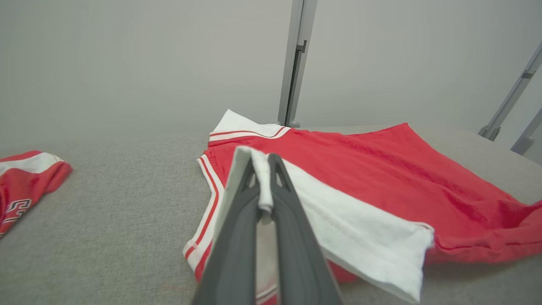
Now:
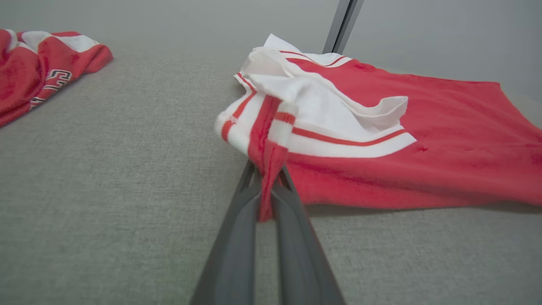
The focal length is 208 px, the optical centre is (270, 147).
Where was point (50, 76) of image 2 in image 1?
[10, 209]
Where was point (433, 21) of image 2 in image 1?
[367, 75]
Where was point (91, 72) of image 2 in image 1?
[50, 191]
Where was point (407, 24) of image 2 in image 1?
[346, 81]
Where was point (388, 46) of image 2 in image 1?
[334, 100]
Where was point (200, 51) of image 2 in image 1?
[156, 147]
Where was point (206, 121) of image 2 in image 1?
[156, 232]
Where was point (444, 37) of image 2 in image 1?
[380, 85]
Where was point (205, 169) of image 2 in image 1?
[153, 287]
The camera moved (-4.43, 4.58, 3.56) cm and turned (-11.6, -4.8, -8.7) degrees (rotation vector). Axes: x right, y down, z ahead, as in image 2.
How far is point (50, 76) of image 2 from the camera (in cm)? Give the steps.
In image 1: (10, 209)
Lens distortion: too large to triangulate
Depth ≈ 17.5 cm
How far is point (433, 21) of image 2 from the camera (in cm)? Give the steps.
In image 1: (367, 75)
Lens distortion: too large to triangulate
Depth ≈ 57.9 cm
